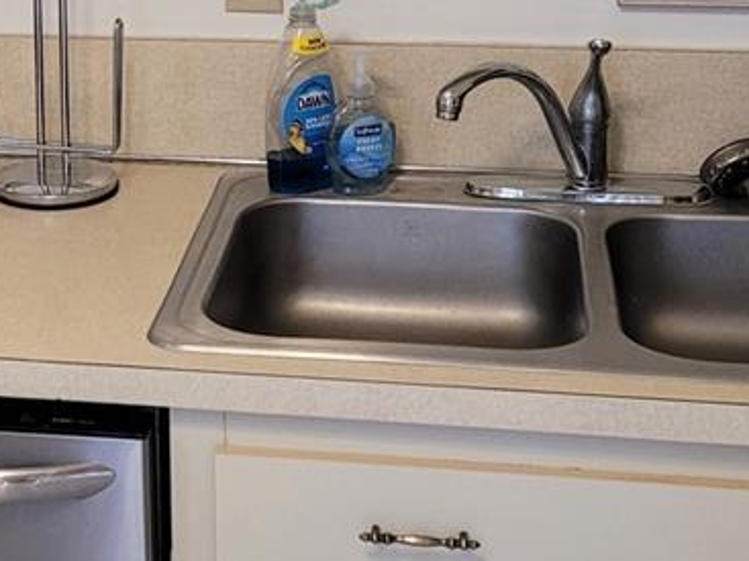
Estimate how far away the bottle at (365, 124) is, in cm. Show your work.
Endpoints: (360, 57), (360, 192)
Real size ≈ 15.2 cm
Size in the image = 192 − 57 = 135 px
Focal length ≈ 1840 px
Depth = focal length × real size / size in the image = 1840 × 15.2 / 135 = 207.2 cm
